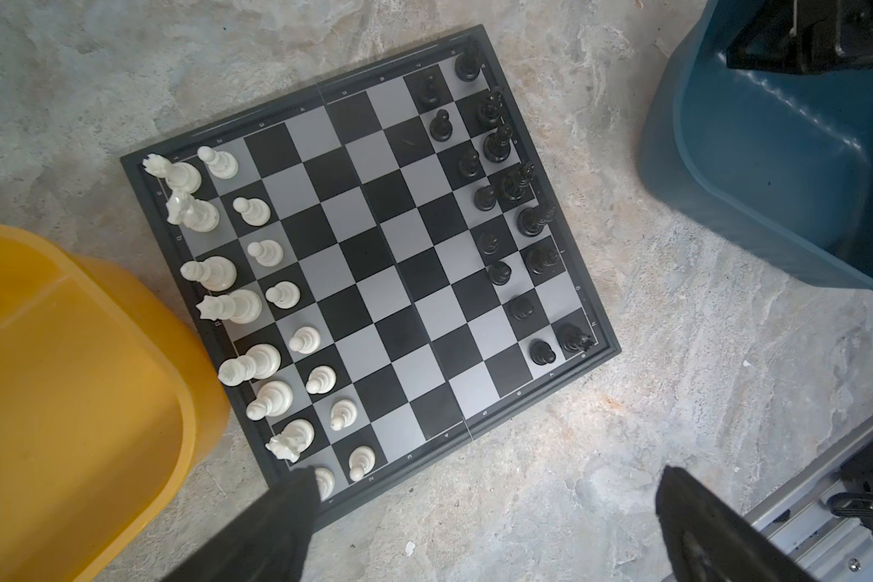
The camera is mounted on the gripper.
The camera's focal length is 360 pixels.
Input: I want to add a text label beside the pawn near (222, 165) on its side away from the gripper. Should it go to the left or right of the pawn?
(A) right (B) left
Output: B
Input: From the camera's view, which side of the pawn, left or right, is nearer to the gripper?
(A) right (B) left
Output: A
